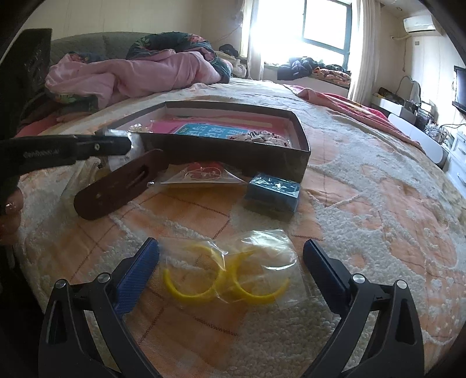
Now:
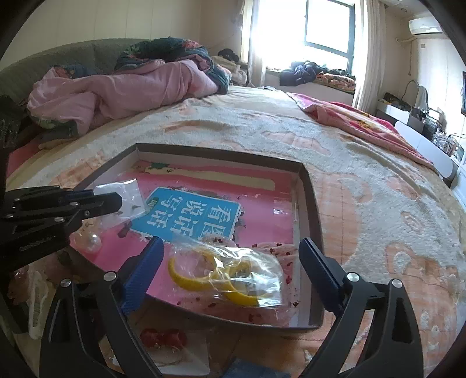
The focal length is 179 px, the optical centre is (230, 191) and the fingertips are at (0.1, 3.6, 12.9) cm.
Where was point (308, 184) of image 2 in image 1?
[297, 123]
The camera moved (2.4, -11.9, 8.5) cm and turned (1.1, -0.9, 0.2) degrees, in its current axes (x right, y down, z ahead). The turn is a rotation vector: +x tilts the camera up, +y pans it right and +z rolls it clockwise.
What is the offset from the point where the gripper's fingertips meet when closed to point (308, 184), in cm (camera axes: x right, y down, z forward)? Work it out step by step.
In image 1: (297, 123)
Lens distortion: too large to triangulate
Estimated depth: about 21.3 cm
Right of the camera: about 9.9 cm
Down from the camera: about -0.9 cm
From the fingertips = (right, down, depth) - fingertips = (9.9, -0.9, 21.3) - (0.1, 3.6, 12.9) = (9.8, -4.5, 8.4) cm
Between the fingers? no
